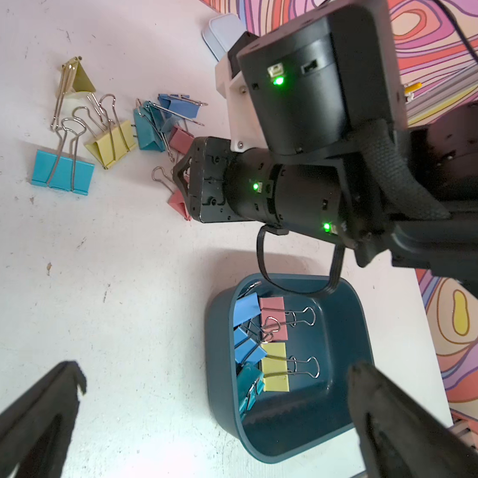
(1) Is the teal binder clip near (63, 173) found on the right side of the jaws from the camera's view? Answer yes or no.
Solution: No
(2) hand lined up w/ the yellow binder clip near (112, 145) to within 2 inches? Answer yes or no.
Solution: No
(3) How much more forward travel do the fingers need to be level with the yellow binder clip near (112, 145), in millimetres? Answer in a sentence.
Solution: Only counting the approach direction, the yellow binder clip near (112, 145) is forward of the fingertip plane by 254 millimetres.
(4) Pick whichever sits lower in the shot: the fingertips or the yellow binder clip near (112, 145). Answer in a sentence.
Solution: The fingertips are lower in the shot.
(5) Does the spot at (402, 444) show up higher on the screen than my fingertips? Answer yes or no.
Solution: No.
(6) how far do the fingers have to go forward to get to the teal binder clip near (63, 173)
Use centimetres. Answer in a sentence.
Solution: The axial distance from the jaws to the teal binder clip near (63, 173) is 20.6 centimetres.
